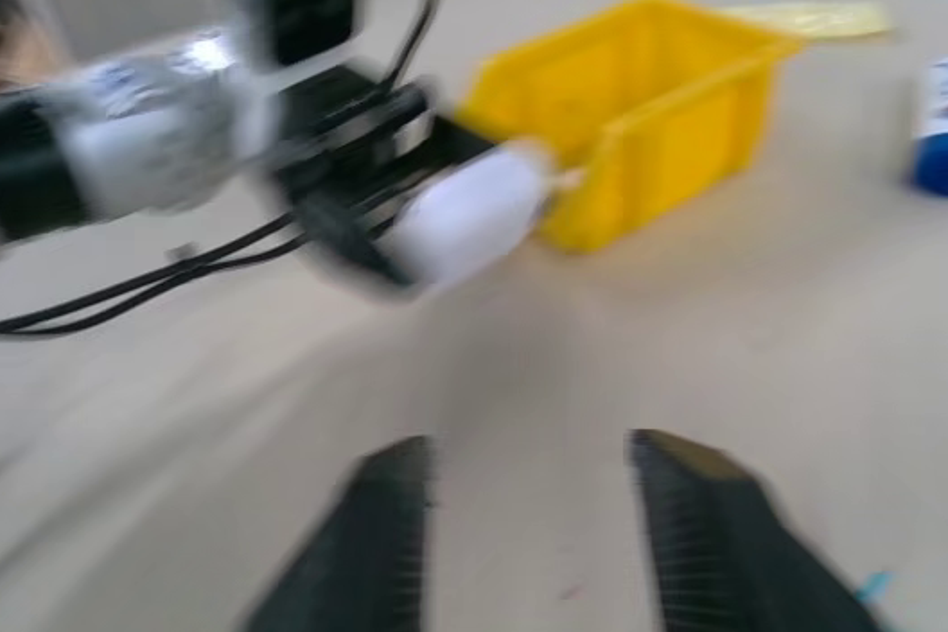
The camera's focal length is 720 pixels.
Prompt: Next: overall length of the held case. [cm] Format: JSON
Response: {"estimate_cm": 6.1}

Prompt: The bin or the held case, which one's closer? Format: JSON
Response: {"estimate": "held case"}

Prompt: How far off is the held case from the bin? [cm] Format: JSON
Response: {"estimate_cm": 32.0}

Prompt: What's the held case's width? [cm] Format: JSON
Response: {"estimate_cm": 3.2}

